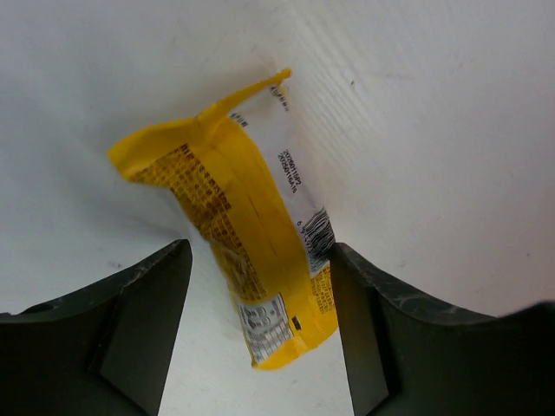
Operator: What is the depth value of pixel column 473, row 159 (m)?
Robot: Looks like 0.155 m.
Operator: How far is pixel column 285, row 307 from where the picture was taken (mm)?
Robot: Close to 142 mm.
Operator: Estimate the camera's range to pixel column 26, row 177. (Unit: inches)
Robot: The camera is 5.3 in from pixel column 26, row 177.
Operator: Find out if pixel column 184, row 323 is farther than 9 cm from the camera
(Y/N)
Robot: Y
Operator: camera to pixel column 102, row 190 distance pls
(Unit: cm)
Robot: Depth: 14.1 cm.
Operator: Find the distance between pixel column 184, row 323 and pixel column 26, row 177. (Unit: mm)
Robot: About 101 mm, straight-line.
